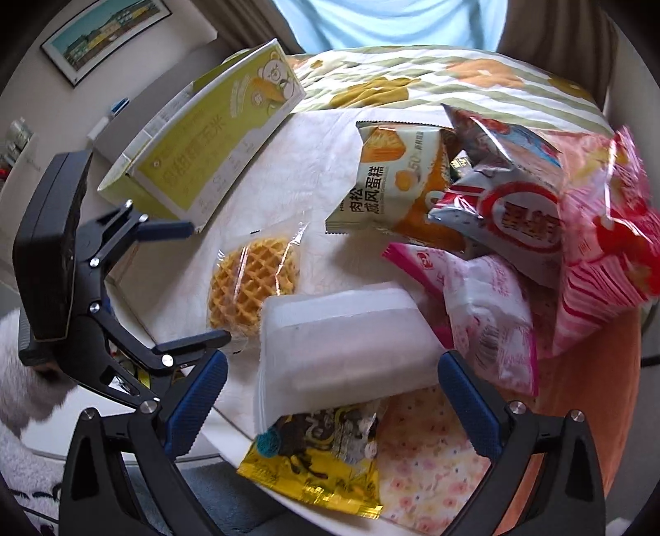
Question: How far does the pink packet located at (x=487, y=318) lie from the point of view of this shot? Roughly is fine.
Answer: 10 centimeters

Question: How far does the waffle located at (x=252, y=280) lie from the point of view of this shot? Roughly is fine.
Answer: 19 centimeters

Question: How far does the yellow packet located at (x=322, y=462) lie from the point of view of this shot? Roughly is fine.
Answer: 11 centimeters

Question: How far does point (x=233, y=284) lie from the point of view of this shot? Roughly is fine.
Answer: 19 centimeters

Question: How far does the white frosted packet located at (x=342, y=334) lie from the point of view of this shot? Roughly is fine.
Answer: 12 centimeters

Question: How far does the flowered quilt located at (x=413, y=78) lie from the point of view of this shot? Roughly is fine.
Answer: 60 centimeters

Question: Estimate the distance between the camera and the cake bag located at (x=396, y=177). Roughly is fine.
Answer: 15 centimeters

